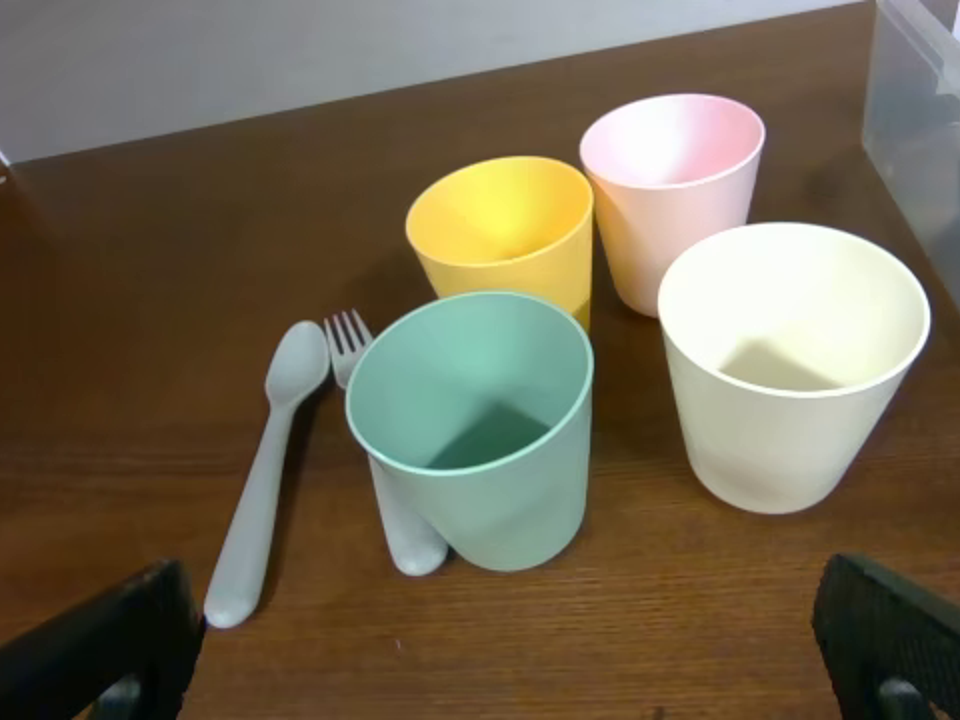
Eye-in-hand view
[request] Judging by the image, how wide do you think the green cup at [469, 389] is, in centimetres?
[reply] 7.3 cm
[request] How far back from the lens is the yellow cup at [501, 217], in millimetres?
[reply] 298 mm
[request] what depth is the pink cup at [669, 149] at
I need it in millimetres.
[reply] 309 mm
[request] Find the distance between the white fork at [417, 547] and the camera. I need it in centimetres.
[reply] 25.2 cm
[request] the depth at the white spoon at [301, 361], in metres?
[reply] 0.333 m
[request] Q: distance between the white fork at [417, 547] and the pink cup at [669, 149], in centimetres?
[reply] 21.4 cm
